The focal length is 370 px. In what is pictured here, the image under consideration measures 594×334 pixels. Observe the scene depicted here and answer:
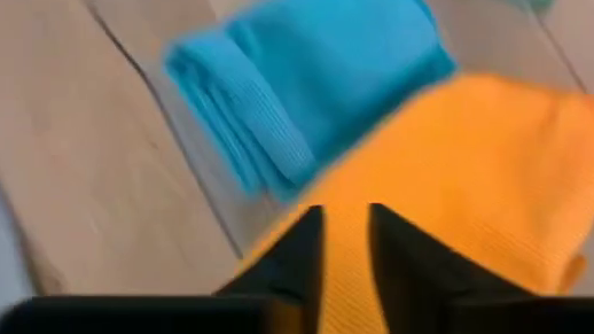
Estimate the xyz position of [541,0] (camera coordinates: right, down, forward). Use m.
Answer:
(0.158, -0.107, 0.230)

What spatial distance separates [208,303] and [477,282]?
4.7cm

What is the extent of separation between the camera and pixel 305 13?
19.3cm

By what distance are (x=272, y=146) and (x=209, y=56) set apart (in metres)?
0.052

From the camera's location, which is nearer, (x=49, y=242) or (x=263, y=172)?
(x=263, y=172)

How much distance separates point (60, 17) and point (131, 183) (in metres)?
0.125

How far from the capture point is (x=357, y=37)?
192 millimetres

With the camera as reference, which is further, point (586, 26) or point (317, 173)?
point (586, 26)

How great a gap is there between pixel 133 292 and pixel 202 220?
6.1cm

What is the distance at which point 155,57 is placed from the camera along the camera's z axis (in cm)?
24.8

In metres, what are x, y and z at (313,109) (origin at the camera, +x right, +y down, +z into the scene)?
(0.009, -0.030, 0.192)

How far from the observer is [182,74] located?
0.182m

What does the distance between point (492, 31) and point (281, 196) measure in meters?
0.175

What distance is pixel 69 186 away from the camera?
244mm

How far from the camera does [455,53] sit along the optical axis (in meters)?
0.235

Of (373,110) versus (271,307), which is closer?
(271,307)

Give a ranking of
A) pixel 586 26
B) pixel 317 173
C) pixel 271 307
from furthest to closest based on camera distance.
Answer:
1. pixel 586 26
2. pixel 317 173
3. pixel 271 307

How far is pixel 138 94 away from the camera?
0.808ft

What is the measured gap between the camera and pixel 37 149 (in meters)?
0.246

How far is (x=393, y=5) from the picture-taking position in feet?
0.634

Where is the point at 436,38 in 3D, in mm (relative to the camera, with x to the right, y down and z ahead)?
(74, -68, 192)

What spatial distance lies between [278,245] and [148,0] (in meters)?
0.236

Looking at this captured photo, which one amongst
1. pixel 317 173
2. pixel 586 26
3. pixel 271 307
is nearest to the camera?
pixel 271 307
